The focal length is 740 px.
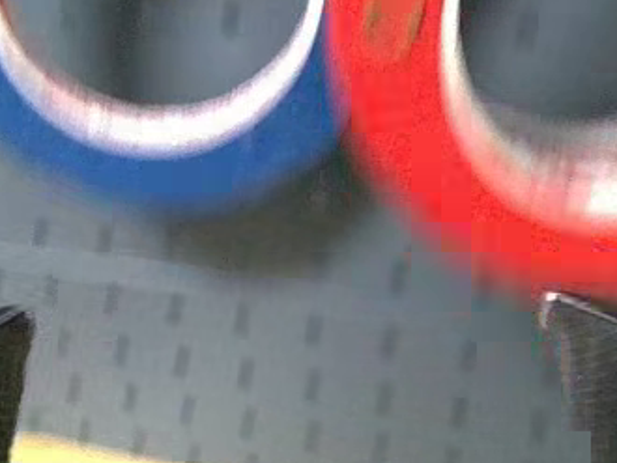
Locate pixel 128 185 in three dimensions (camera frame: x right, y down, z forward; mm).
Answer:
(-47, -12, 190)

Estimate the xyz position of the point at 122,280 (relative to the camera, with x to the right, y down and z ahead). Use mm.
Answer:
(-65, 17, 252)

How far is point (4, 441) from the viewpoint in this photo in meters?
0.09

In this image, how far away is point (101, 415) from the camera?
290 millimetres

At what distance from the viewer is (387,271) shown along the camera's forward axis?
229mm

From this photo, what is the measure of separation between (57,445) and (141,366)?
7.1cm

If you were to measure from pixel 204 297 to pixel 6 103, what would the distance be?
95mm

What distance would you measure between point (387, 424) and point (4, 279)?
14.9 centimetres

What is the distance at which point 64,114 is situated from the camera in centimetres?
18.5

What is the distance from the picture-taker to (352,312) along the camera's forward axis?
0.787 feet

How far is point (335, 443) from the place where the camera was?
0.27m

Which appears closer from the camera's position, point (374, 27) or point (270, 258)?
point (374, 27)

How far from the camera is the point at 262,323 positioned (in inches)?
9.82

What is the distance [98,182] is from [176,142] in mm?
24

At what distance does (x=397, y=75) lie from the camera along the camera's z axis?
0.16m

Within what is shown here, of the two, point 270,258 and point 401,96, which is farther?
point 270,258

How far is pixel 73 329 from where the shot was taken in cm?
26.9

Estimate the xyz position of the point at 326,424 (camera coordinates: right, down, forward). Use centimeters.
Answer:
(0.6, 7.0, 26.7)

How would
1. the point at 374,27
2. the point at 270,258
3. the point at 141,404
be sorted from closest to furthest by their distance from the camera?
the point at 374,27, the point at 270,258, the point at 141,404

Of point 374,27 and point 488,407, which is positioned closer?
point 374,27

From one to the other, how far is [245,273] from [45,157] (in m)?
0.08

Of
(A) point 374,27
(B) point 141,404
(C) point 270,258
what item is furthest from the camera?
(B) point 141,404

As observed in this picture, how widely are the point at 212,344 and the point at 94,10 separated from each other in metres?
0.12
